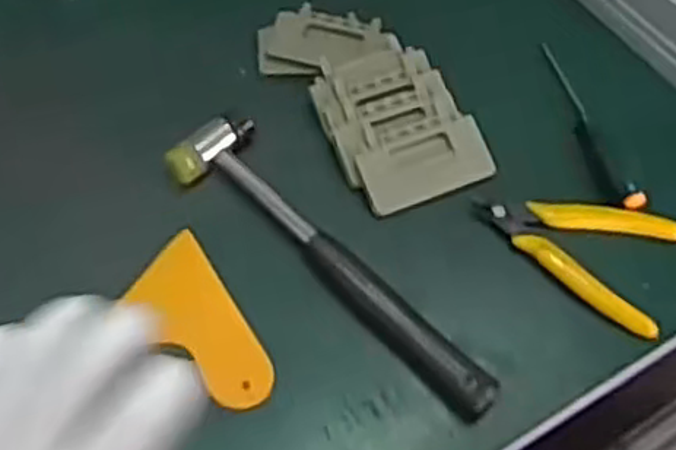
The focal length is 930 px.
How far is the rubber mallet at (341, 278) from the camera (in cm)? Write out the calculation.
Edge pixels: (189, 135), (497, 389)
True size ≈ 23.7 cm
Size in pixels = √((497 - 189)² + (389 - 135)²) = 399 px
Distance from the camera = focal length × true size / size in pixels = 930 × 23.7 / 399 = 55.2 cm
